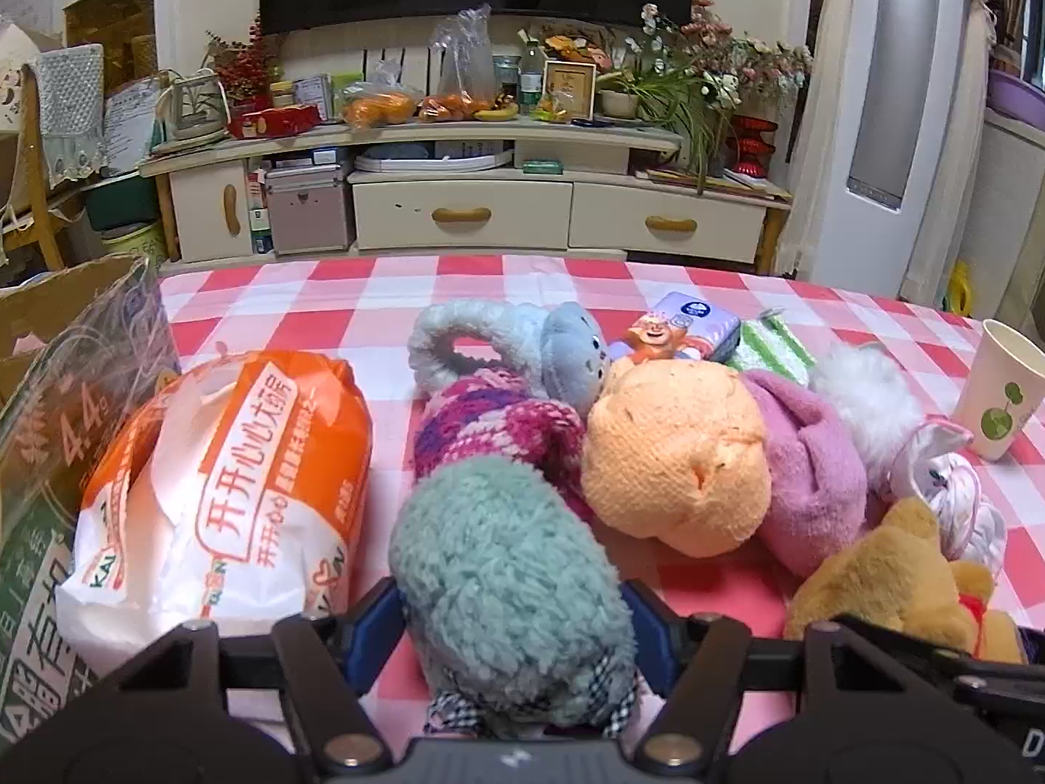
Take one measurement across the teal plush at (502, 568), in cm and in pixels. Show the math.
Physical size ≈ 6.6 cm
Endpoints: (468, 459), (552, 724)
Size in the image = √((552 - 468)² + (724 - 459)²) = 278 px
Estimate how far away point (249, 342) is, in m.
0.32
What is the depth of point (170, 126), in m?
1.05
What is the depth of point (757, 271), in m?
1.32
